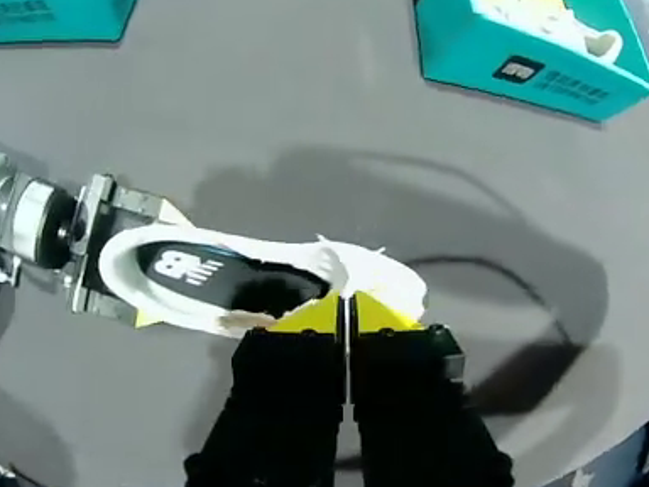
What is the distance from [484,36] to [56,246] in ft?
1.472

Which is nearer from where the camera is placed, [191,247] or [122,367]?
[191,247]

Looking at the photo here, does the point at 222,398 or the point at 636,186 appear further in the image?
the point at 636,186

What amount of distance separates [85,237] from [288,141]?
0.232 meters

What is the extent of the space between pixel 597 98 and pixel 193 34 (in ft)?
1.884

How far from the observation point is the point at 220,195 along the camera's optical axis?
35.9cm

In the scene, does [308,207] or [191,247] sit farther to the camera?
[308,207]

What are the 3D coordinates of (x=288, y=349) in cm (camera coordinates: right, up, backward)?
(-0.9, -2.7, -8.8)

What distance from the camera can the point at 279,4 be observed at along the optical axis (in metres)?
0.384

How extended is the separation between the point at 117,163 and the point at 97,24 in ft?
0.577

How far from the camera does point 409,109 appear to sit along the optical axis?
0.402m

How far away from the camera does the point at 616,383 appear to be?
0.433m

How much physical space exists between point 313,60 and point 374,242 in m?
0.226

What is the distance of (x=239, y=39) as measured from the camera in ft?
1.221

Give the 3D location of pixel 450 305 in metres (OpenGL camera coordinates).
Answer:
(0.142, -0.075, -0.392)

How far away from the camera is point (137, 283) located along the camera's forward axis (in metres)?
0.280

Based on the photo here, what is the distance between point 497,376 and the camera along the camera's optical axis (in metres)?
0.396

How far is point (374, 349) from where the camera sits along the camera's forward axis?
88mm

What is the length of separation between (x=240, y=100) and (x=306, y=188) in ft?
0.407

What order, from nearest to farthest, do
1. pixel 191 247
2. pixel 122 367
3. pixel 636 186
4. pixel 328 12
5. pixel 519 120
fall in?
pixel 191 247, pixel 122 367, pixel 328 12, pixel 519 120, pixel 636 186

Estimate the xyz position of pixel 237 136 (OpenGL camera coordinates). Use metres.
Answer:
(-0.095, 0.112, -0.366)

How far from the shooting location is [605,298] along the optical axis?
0.438 metres

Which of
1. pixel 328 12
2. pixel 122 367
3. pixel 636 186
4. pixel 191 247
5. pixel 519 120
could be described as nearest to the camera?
pixel 191 247
